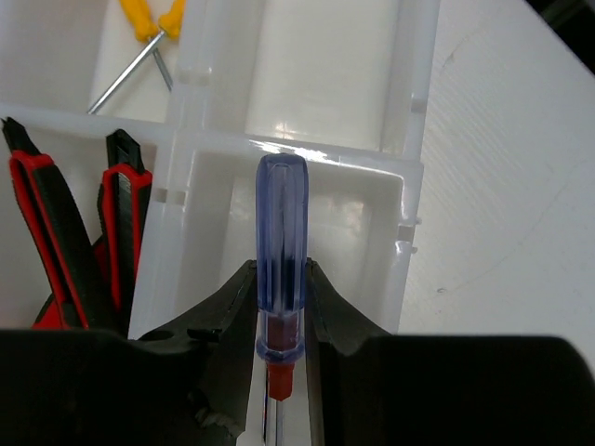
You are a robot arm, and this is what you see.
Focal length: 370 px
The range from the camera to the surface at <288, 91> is 26.3 centimetres.
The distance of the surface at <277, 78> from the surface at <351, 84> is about 5.4 centimetres.
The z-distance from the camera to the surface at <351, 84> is 26.0 centimetres.
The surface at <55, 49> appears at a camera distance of 23.3 centimetres.
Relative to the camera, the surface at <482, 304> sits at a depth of 25.1 centimetres.
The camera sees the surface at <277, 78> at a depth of 26.4 centimetres.
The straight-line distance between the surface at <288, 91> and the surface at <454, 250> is 16.3 centimetres.
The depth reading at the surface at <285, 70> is 26.4 centimetres.
